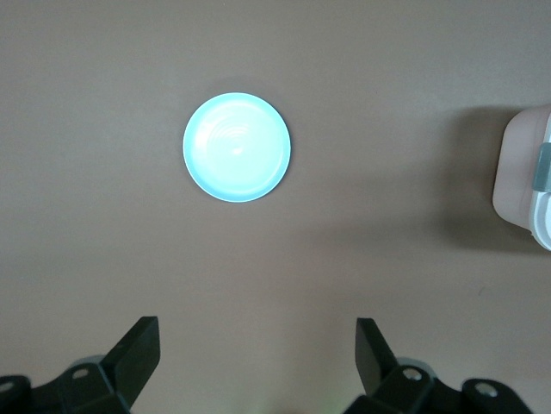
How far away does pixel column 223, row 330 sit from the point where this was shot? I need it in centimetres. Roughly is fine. 65 centimetres.
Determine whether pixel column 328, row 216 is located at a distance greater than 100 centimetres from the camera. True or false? False.
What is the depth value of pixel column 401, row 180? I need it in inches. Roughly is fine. 24 inches.
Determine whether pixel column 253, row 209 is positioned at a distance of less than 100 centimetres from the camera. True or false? True.
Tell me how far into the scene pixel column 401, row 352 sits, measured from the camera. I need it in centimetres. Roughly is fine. 65 centimetres.
